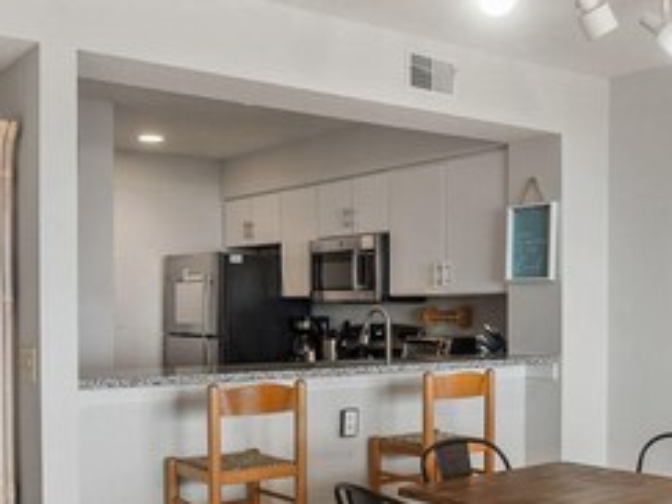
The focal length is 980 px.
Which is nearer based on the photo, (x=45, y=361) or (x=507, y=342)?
(x=45, y=361)

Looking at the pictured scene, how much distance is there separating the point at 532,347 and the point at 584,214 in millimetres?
701

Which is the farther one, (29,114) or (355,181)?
(355,181)

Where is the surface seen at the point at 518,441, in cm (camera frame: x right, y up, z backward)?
(92, -95, -481)

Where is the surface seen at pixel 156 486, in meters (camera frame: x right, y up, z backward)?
(-0.68, -0.89, -3.69)

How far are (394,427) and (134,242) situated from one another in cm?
300

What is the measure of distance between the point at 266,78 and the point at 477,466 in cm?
200

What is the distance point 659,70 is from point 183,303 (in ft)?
10.9

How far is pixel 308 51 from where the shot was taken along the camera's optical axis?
154 inches

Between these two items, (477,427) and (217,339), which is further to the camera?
(217,339)

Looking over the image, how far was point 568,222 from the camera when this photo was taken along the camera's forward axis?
4.77m

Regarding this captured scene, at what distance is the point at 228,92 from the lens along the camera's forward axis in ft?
12.9

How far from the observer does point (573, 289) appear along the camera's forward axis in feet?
15.6

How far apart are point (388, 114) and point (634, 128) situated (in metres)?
1.31

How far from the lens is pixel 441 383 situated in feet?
13.3

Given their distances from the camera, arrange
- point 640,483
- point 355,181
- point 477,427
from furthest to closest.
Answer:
1. point 355,181
2. point 477,427
3. point 640,483

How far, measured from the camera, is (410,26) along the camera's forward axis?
4101mm

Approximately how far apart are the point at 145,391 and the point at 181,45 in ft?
4.13

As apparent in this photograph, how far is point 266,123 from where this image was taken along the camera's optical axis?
580 cm

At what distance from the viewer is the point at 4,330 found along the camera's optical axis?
3.35 m

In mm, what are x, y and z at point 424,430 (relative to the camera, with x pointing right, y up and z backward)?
(363, -732, -3951)

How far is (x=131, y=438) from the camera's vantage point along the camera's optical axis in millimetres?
3647

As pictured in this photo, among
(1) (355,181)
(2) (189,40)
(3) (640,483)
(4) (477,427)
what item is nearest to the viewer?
(3) (640,483)
